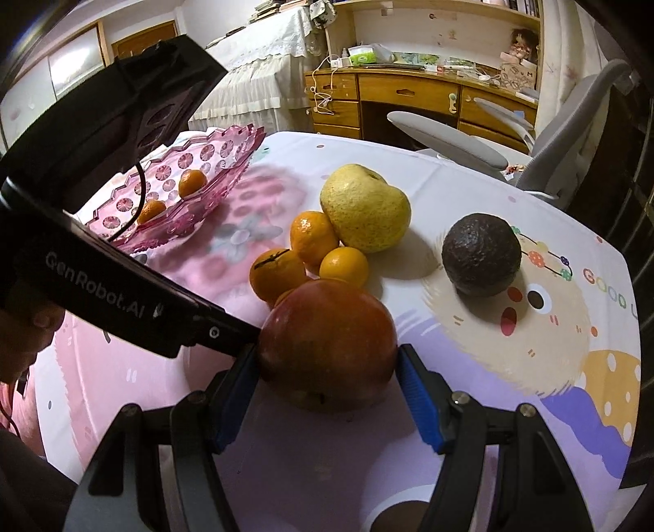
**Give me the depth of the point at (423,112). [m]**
0.897 m

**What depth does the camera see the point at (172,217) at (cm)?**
17.1 cm

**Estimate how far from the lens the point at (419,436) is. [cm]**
11.3 cm

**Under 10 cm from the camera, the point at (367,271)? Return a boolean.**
false

